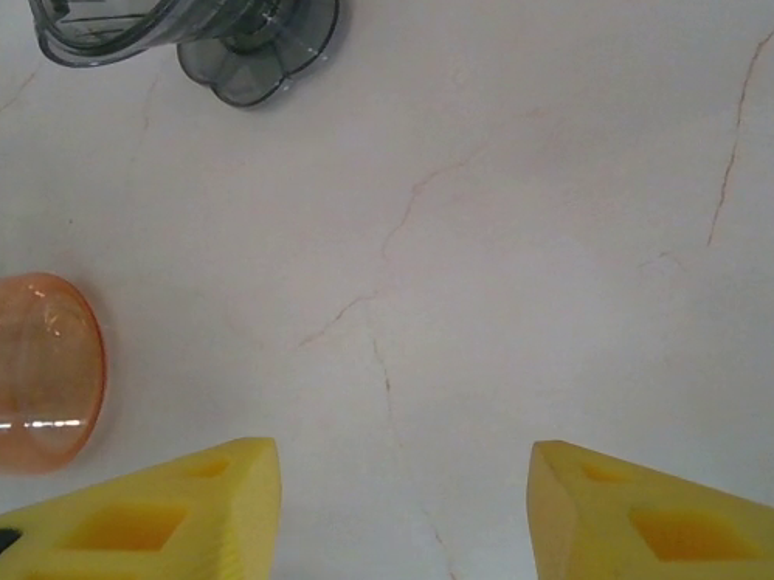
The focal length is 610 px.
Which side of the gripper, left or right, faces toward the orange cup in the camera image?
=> Left.
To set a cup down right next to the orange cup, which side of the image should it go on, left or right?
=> Left.
